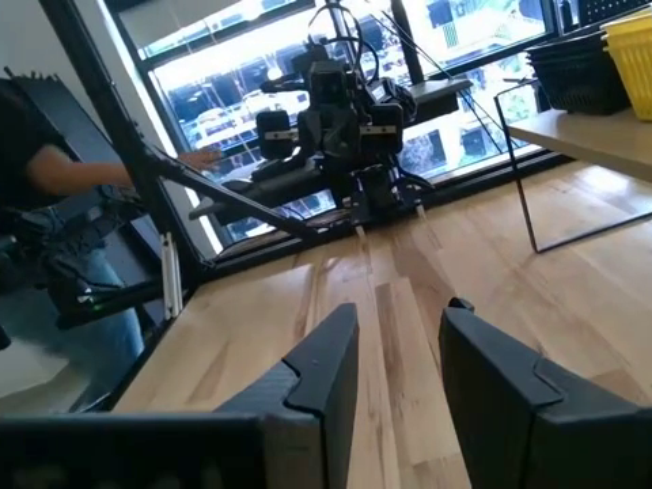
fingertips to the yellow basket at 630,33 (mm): 287
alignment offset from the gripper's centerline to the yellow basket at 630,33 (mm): 165 right; 86 up
